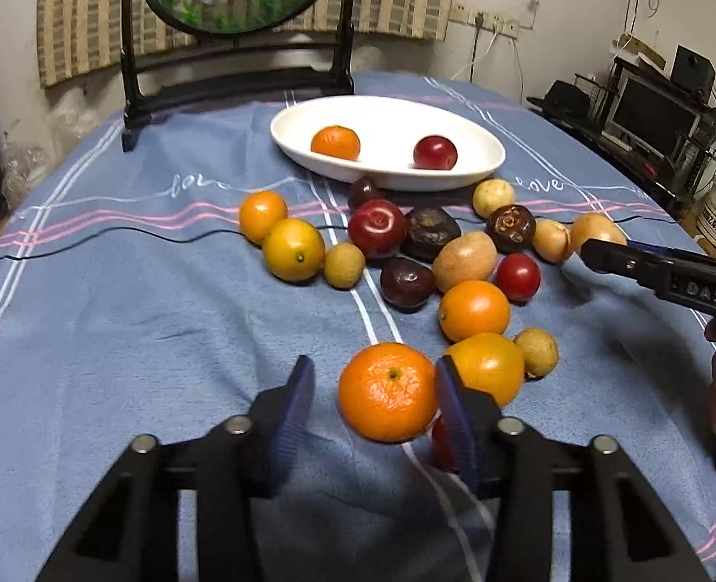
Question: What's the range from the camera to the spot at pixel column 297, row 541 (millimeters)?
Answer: 102 mm

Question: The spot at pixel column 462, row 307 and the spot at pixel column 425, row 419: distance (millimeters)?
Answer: 64 mm

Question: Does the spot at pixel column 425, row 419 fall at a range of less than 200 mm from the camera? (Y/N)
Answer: Y

